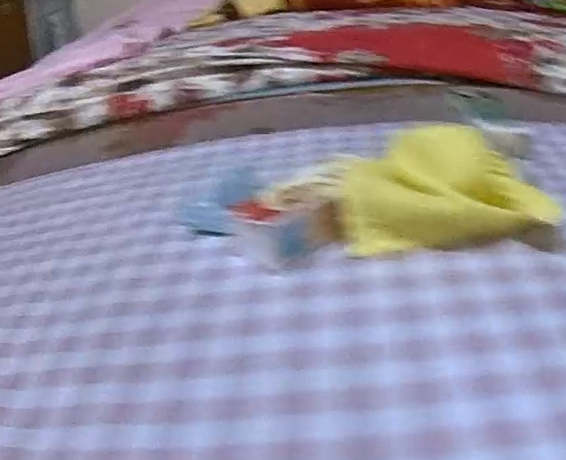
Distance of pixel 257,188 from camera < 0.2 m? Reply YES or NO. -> NO.
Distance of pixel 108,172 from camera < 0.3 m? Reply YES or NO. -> NO.
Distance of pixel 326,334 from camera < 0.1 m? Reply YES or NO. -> NO.
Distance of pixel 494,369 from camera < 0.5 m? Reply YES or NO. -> YES.
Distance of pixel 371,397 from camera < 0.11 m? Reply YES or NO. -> NO.
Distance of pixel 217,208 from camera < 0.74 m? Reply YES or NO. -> YES.
